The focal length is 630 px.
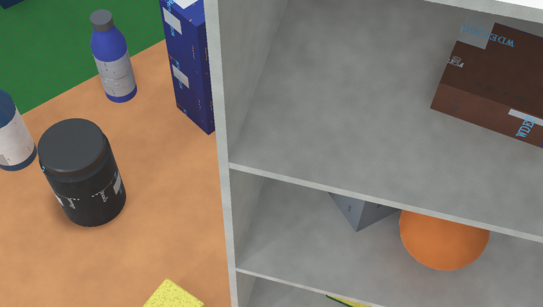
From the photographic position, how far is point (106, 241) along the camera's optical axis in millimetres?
845

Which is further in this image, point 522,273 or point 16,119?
point 16,119

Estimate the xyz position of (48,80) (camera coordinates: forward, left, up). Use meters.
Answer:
(1.846, 0.656, 0.214)

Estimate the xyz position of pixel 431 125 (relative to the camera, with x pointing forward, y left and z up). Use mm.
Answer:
(480, -122, 21)

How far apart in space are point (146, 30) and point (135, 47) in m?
0.08

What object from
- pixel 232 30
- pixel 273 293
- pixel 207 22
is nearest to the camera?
pixel 207 22

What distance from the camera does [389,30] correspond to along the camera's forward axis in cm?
53.6

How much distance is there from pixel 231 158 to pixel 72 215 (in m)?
0.44

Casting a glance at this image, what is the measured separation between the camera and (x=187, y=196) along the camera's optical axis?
2.908 feet

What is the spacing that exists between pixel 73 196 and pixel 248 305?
10.18 inches

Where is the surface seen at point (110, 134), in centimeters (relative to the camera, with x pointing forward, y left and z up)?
(94.3, 24.2, 2.8)

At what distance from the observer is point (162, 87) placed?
0.99m

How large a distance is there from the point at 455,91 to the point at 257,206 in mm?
263

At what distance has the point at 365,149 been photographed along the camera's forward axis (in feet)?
1.53

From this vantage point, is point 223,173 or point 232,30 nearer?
point 232,30

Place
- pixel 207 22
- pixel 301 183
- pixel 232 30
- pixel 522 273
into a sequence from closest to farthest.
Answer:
1. pixel 207 22
2. pixel 232 30
3. pixel 301 183
4. pixel 522 273

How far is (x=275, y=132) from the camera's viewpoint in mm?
474

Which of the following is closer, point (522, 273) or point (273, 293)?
point (522, 273)

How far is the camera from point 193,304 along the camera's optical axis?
29.88 inches

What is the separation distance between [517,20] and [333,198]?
0.809ft

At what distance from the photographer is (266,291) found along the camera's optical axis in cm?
80.2

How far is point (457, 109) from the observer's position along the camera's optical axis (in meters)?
0.48

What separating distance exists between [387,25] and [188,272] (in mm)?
441
